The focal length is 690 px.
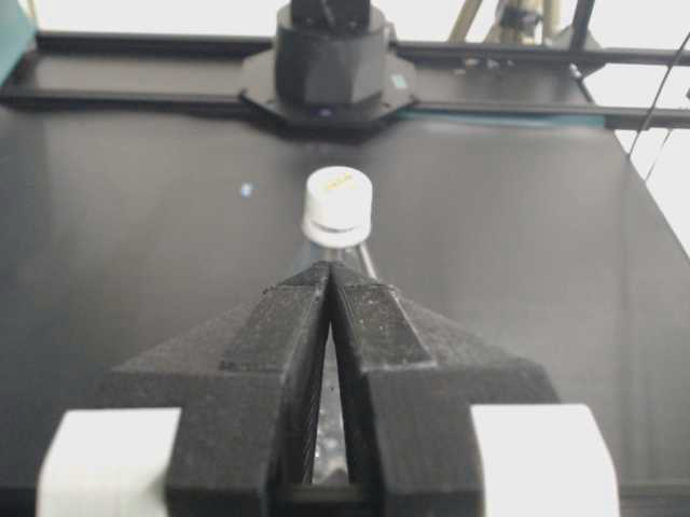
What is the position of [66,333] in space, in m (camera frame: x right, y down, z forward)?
(-0.183, 0.054, 0.470)

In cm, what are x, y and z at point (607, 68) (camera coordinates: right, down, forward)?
(35.2, -23.8, 87.4)

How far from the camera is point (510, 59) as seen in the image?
34.27 inches

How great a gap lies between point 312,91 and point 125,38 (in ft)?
0.925

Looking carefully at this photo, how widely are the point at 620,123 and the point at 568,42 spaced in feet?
0.611

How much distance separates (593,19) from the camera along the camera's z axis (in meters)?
0.878

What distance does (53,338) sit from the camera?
465 millimetres

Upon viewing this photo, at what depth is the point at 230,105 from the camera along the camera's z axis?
733 millimetres

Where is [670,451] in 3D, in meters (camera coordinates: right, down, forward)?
(0.200, 0.118, 0.405)

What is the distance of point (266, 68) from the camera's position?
78.0 centimetres

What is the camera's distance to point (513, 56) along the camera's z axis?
0.869 metres

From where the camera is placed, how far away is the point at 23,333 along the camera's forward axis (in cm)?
46.9

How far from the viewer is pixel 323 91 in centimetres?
69.6

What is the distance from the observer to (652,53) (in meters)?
0.863
